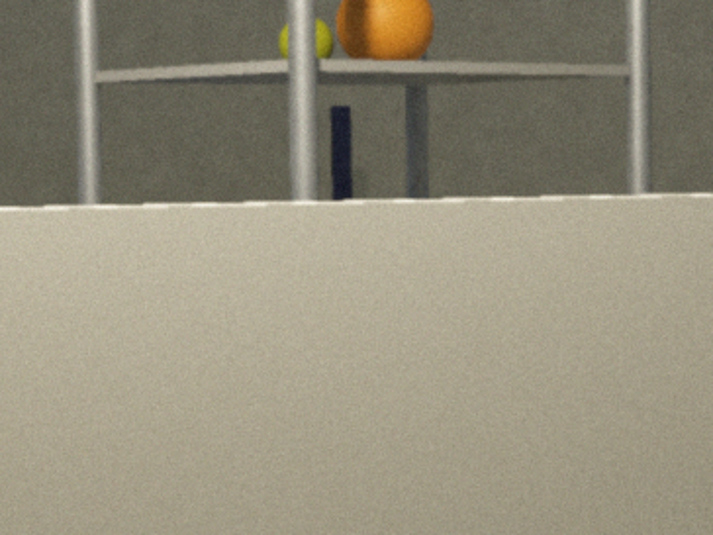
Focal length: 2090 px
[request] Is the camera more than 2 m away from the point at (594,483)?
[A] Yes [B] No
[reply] [B] No
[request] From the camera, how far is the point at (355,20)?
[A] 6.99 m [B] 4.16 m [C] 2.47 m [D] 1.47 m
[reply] [D] 1.47 m
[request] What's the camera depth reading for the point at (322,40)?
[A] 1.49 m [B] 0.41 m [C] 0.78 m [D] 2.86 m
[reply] [A] 1.49 m
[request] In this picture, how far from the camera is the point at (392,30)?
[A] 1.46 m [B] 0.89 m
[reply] [A] 1.46 m
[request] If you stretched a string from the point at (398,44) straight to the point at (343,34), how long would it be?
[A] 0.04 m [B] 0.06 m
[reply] [A] 0.04 m
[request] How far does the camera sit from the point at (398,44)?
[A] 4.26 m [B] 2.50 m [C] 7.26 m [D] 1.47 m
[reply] [D] 1.47 m
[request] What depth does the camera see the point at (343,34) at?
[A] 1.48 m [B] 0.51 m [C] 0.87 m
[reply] [A] 1.48 m
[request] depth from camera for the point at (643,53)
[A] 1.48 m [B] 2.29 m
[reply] [A] 1.48 m
